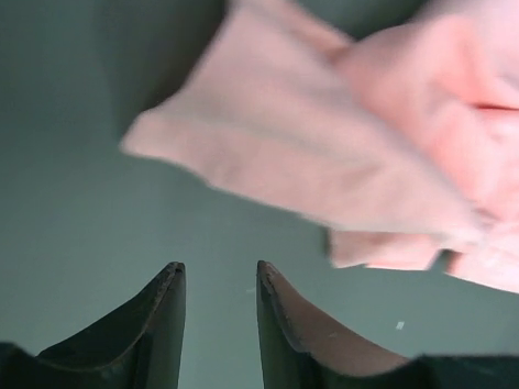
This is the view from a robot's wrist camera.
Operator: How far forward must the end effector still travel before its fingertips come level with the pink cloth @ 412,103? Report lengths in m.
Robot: 0.089
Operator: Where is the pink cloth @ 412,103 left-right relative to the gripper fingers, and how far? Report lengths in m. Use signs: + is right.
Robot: 0.090
